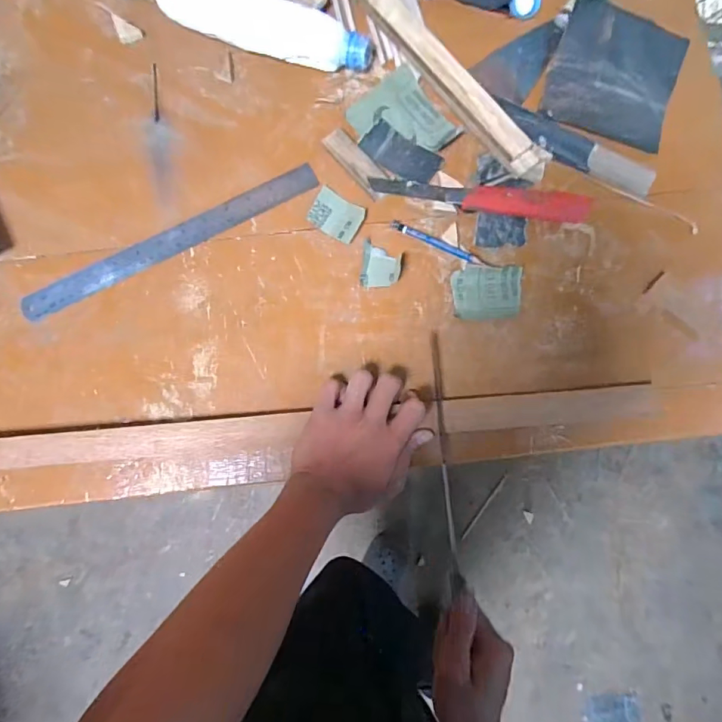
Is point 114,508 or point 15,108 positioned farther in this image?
point 114,508

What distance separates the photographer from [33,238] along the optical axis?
0.459 metres

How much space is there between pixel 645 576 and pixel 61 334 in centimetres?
140.5

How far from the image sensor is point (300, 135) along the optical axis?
18.93 inches

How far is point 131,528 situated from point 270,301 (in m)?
1.018

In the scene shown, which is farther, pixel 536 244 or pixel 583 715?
pixel 583 715

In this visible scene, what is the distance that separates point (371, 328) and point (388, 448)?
12.4 cm

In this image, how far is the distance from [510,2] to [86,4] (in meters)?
0.465

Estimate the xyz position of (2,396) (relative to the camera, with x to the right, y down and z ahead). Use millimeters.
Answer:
(-353, 34, 442)

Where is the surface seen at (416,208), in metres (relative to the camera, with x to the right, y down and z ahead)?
(0.056, -0.157, 0.470)

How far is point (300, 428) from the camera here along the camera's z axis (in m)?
0.430

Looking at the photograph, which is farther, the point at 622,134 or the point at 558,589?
the point at 558,589

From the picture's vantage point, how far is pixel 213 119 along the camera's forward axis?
480 mm

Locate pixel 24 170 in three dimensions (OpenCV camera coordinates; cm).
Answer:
(-35.0, -19.8, 46.2)

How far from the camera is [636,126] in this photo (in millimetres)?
489

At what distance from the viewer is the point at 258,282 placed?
1.524 ft

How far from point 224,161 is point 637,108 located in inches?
17.29

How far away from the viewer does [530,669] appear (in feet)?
3.827

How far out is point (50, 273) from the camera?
0.459 metres

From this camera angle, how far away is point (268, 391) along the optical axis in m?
0.450

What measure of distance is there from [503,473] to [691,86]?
3.105ft
